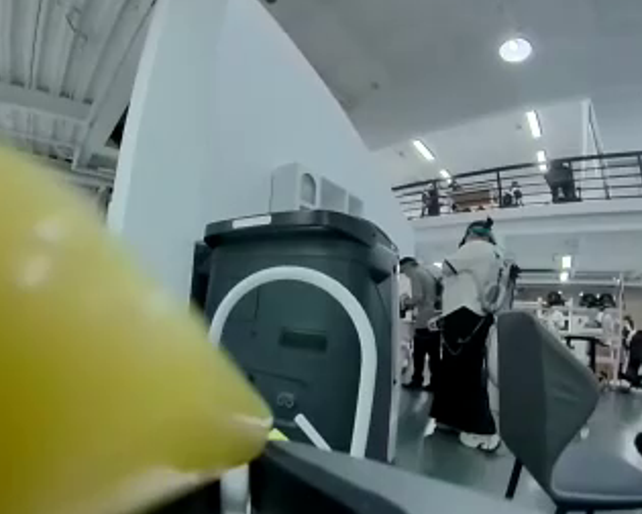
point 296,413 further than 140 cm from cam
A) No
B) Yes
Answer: A
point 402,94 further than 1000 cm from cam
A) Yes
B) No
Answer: B
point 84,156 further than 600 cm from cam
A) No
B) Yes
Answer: A
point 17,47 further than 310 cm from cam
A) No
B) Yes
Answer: A
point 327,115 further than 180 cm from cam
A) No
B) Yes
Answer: B
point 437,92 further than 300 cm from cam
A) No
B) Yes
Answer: B
